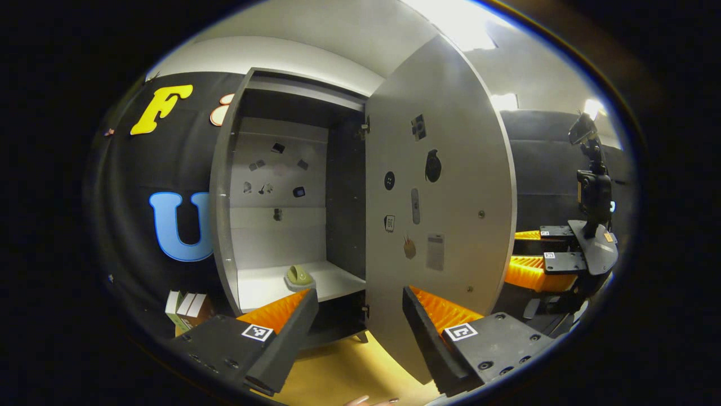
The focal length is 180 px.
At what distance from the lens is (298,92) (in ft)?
1.223

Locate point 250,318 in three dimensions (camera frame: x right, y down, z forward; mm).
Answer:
(-71, 83, 79)

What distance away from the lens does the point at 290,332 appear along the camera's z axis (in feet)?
0.252

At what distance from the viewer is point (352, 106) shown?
46.5cm

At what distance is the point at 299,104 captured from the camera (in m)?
0.441

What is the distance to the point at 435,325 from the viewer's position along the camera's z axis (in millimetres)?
79

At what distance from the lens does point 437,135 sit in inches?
10.28

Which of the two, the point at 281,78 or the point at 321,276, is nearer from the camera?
the point at 281,78

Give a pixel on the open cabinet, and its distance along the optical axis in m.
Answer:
[281,186], 0.606 m

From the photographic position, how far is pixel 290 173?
625mm

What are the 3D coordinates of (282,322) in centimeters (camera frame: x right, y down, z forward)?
(-5.0, 8.5, 8.6)

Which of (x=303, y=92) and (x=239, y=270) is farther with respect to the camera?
(x=239, y=270)

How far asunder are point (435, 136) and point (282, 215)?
551mm

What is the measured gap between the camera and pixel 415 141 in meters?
0.306

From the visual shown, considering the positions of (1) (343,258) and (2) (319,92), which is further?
(1) (343,258)

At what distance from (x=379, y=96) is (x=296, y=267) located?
1.928 ft

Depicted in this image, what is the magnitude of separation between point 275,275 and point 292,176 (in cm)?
40.1

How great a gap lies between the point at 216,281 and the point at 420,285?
0.771m
